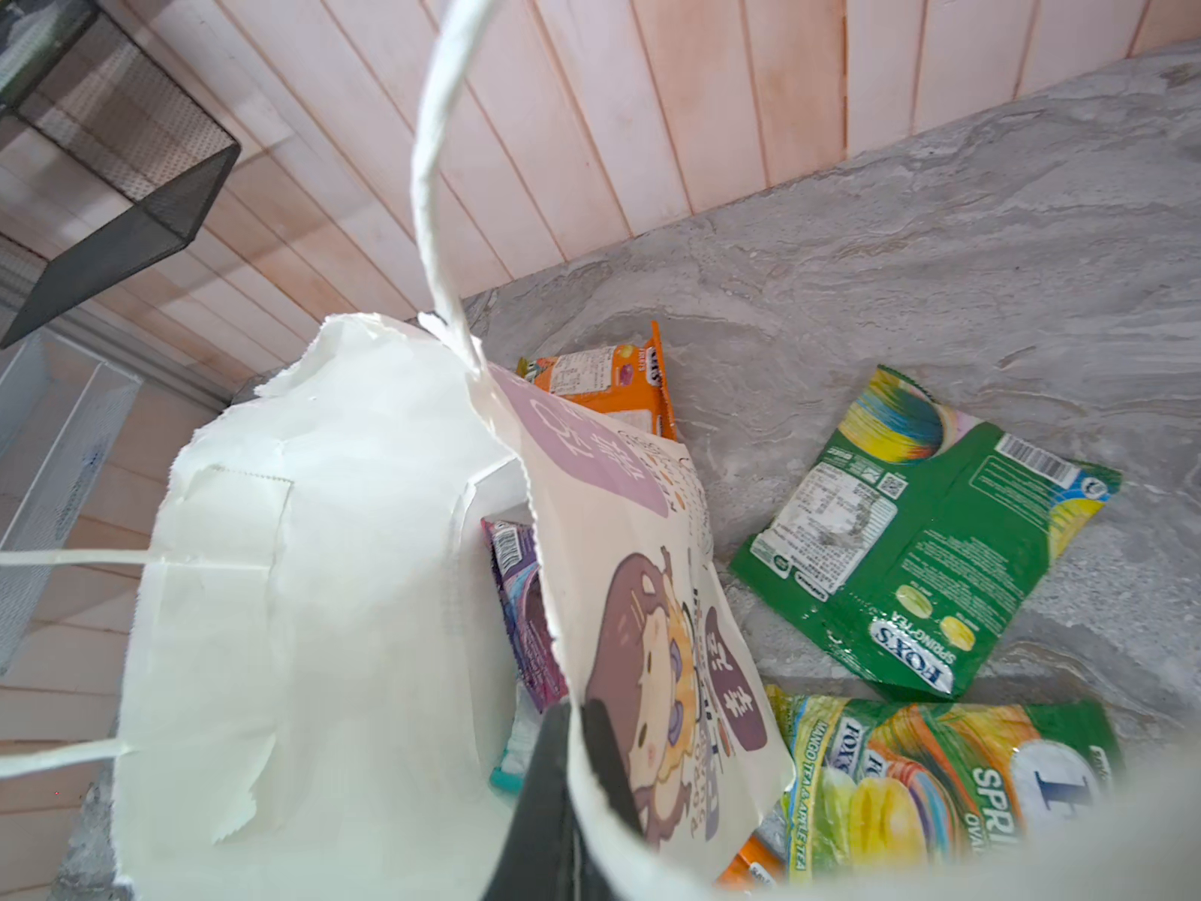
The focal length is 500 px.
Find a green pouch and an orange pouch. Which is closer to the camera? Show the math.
Green pouch: pixel (925, 523), depth ≈ 29.6 cm
Orange pouch: pixel (615, 380), depth ≈ 42.6 cm
Depths: 29.6 < 42.6
Answer: green pouch
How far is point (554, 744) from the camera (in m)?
0.081
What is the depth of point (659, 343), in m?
0.430
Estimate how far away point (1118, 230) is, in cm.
33.3
